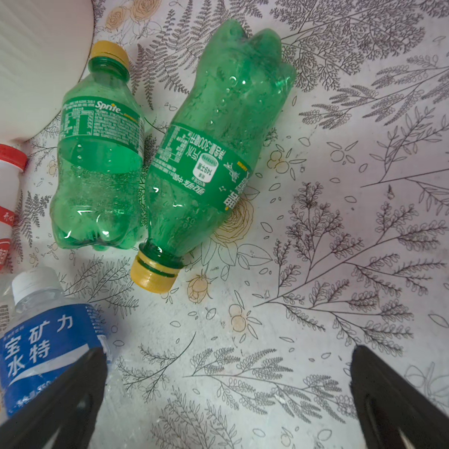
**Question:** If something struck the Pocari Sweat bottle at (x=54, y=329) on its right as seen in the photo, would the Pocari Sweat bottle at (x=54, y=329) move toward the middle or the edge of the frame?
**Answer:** The edge

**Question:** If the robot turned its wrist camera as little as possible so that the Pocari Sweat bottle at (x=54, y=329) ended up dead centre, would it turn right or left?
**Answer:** Left

